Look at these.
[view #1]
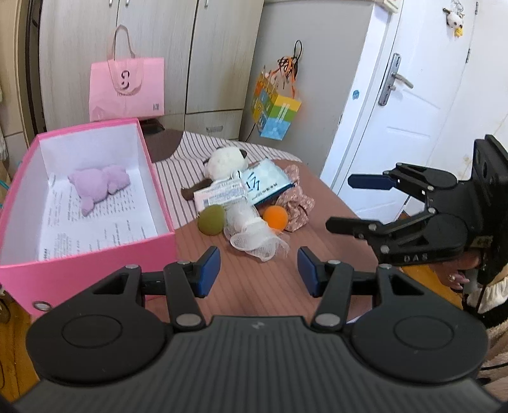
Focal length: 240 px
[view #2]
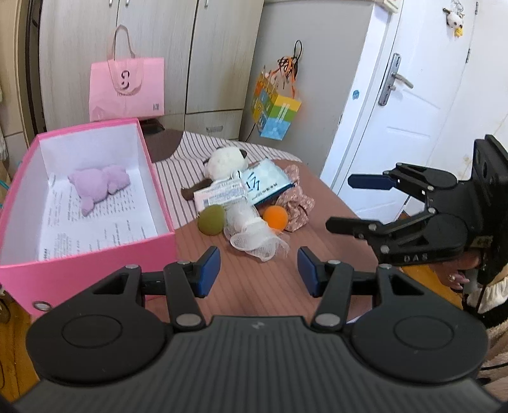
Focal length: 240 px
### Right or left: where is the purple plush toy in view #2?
left

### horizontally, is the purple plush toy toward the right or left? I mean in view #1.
left

